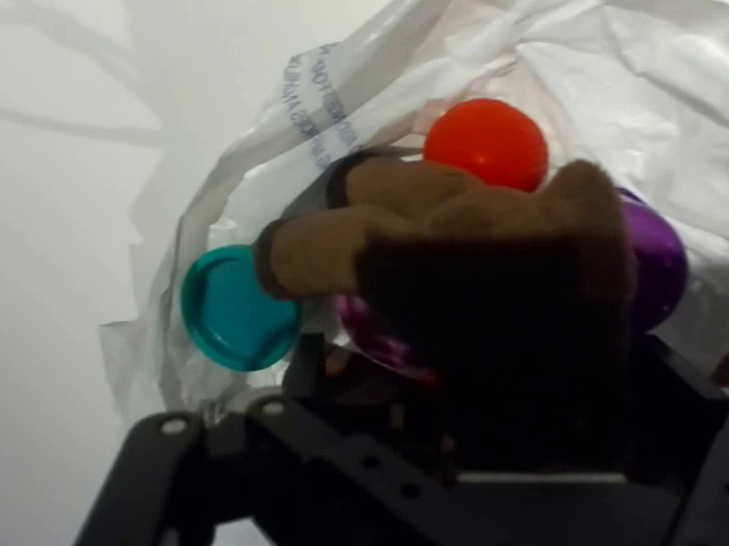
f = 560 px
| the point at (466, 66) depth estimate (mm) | 203 |
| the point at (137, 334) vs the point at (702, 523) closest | point at (702, 523) |
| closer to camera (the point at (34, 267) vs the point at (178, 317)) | point at (178, 317) |
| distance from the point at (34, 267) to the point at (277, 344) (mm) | 189 |
